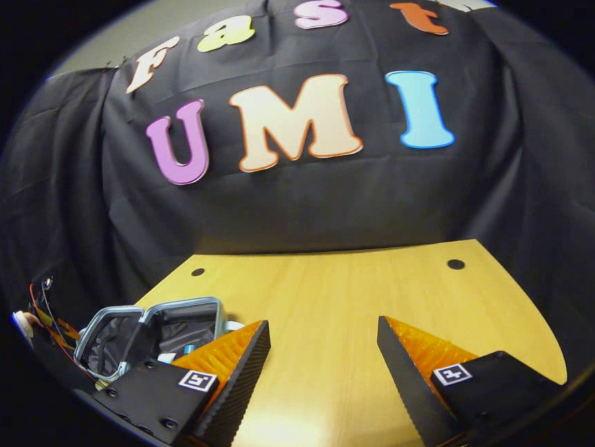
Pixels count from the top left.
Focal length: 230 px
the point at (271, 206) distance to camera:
72.2 centimetres
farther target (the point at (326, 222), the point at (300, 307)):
the point at (326, 222)
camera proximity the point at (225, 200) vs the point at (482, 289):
the point at (482, 289)
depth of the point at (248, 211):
74.3 centimetres
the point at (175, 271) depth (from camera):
80.9 centimetres
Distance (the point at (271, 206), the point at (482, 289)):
70.2 centimetres
